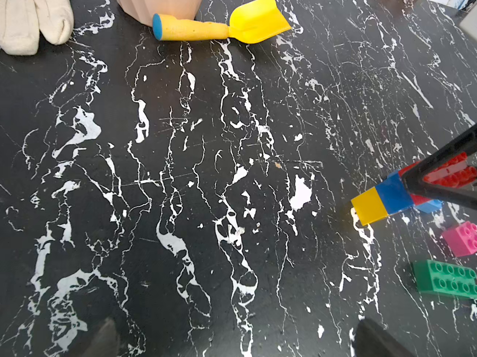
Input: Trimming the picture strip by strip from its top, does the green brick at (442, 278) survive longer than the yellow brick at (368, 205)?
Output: yes
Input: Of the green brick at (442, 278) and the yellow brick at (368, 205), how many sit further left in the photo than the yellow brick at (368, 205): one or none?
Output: none
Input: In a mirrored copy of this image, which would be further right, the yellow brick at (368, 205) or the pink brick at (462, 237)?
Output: the yellow brick
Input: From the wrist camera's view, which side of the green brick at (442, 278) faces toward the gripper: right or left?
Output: left
